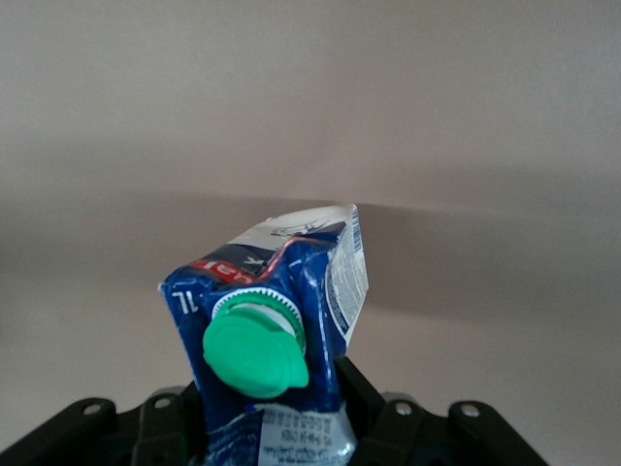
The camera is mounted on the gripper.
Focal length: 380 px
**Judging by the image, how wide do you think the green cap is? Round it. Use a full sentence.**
Side to side, the width of the green cap is about 3cm.

